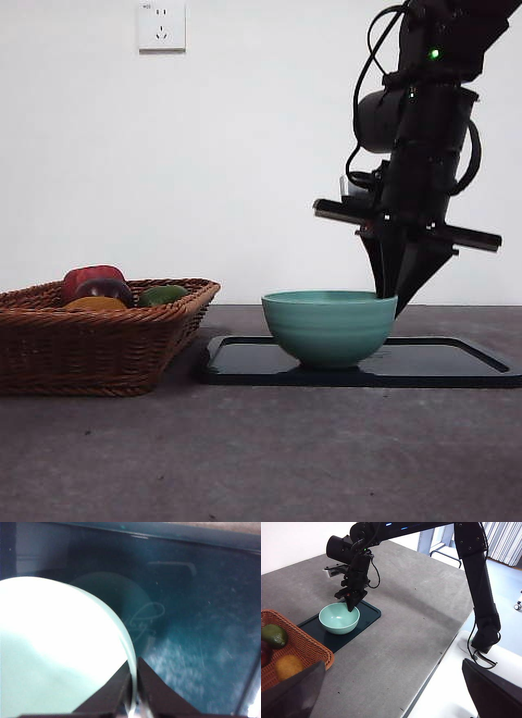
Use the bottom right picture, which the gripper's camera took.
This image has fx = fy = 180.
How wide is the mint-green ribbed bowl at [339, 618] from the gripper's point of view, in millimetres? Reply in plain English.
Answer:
It's about 121 mm across.
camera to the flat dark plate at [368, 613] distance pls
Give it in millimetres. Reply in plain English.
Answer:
681 mm, roughly.
